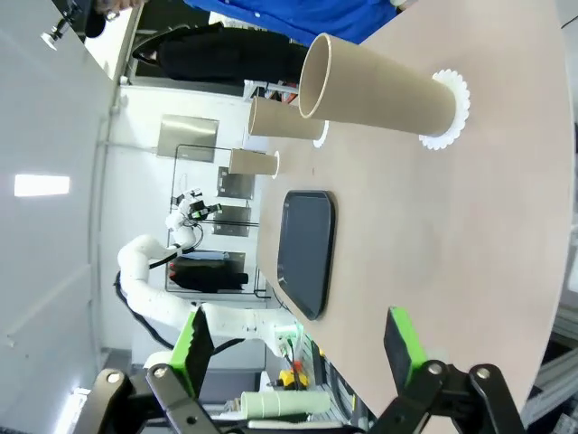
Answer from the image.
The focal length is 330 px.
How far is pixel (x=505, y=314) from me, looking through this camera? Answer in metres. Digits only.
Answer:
0.24
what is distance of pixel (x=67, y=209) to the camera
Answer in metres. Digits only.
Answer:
3.16
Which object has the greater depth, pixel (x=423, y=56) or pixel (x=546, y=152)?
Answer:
pixel (x=423, y=56)
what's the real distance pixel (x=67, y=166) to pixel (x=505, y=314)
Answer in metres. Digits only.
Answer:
3.95
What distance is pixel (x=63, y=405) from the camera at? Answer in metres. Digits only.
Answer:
2.71
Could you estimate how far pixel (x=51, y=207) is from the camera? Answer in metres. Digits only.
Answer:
2.75
